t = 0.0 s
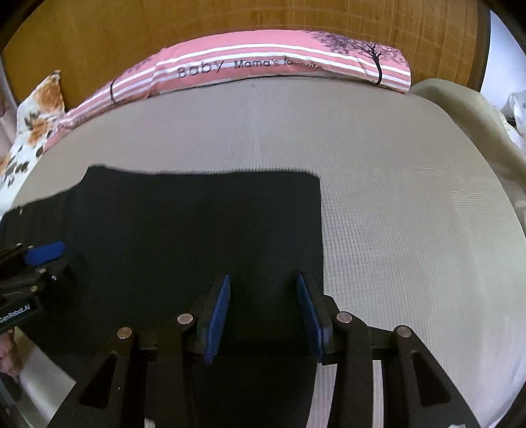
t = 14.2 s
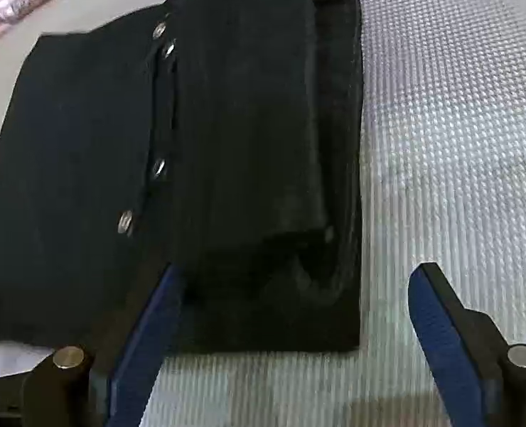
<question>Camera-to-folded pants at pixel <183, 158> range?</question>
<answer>Around 6.9 inches</answer>
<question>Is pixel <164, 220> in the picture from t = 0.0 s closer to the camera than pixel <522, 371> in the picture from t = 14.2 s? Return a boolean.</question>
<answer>False</answer>
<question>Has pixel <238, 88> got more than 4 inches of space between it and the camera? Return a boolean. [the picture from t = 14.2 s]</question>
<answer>True</answer>
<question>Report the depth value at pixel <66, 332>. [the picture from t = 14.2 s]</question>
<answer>Around 7.1 inches</answer>
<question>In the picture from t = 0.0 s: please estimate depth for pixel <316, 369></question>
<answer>Around 3.6 inches</answer>
